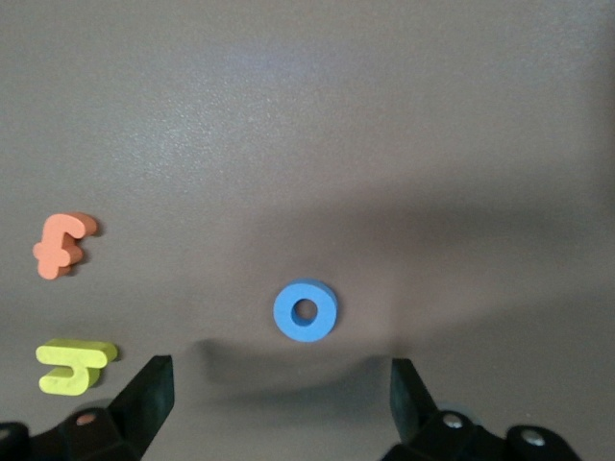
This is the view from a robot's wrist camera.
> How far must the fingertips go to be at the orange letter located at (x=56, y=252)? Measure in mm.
108
